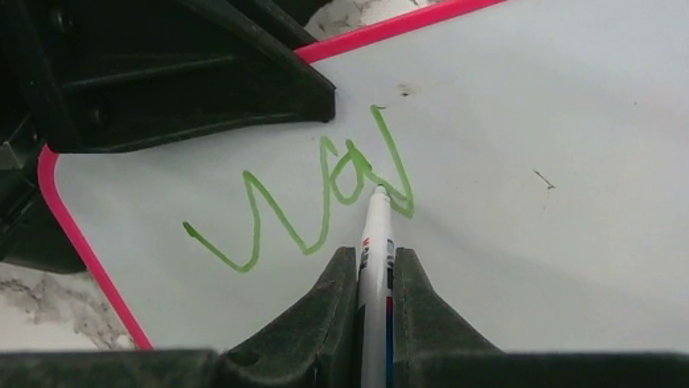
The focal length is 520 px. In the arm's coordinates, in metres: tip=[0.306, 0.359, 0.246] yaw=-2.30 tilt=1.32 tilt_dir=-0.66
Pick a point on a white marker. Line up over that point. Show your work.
White marker: pixel (378, 249)
Where the gripper would land: (380, 262)
Gap right in the image: about 0.000 m
Gap up in the image: about 0.003 m
Image right, in the arm's axes = (cos(yaw), sin(yaw)) = (cos(-2.30), sin(-2.30)) = (-0.666, -0.746)
Image up, in the arm's axes = (-sin(yaw), cos(yaw)) = (0.746, -0.666)
Move = gap right * image right + gap up * image up = 0.000 * (-0.666, -0.746) + 0.003 * (0.746, -0.666) = (0.002, -0.002) m
Target = tip + move = (0.306, 0.359) + (0.002, -0.002) = (0.308, 0.357) m
Distance to move = sqrt(0.002^2 + (-0.002)^2) = 0.003 m
Lined up before moving (within 0.02 m)? 0.003 < 0.02, so yes
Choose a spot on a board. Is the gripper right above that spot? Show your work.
Board: pixel (590, 131)
Where the gripper would land: (380, 262)
Gap right in the image: about 0.067 m
Gap up in the image: about 0.049 m
Image right, in the arm's axes = (cos(yaw), sin(yaw)) = (cos(-2.30), sin(-2.30)) = (-0.666, -0.746)
Image up, in the arm's axes = (-sin(yaw), cos(yaw)) = (0.746, -0.666)
Move = gap right * image right + gap up * image up = 0.067 * (-0.666, -0.746) + 0.049 * (0.746, -0.666) = (-0.008, -0.083) m
Target = tip + move = (0.306, 0.359) + (-0.008, -0.083) = (0.298, 0.276) m
Distance to move = sqrt((-0.008)^2 + (-0.083)^2) = 0.083 m
Lined up (within 0.02 m)? 0.083 >= 0.02, so no
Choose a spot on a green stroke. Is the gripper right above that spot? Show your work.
Green stroke: pixel (402, 197)
Where the gripper would land: (380, 262)
Gap right in the image: about -0.001 m
Gap up in the image: about 0.034 m
Image right, in the arm's axes = (cos(yaw), sin(yaw)) = (cos(-2.30), sin(-2.30)) = (-0.666, -0.746)
Image up, in the arm's axes = (-sin(yaw), cos(yaw)) = (0.746, -0.666)
Move = gap right * image right + gap up * image up = -0.001 * (-0.666, -0.746) + 0.034 * (0.746, -0.666) = (0.026, -0.022) m
Target = tip + move = (0.306, 0.359) + (0.026, -0.022) = (0.332, 0.337) m
Distance to move = sqrt(0.026^2 + (-0.022)^2) = 0.034 m
Lined up (within 0.02 m)? 0.034 >= 0.02, so no
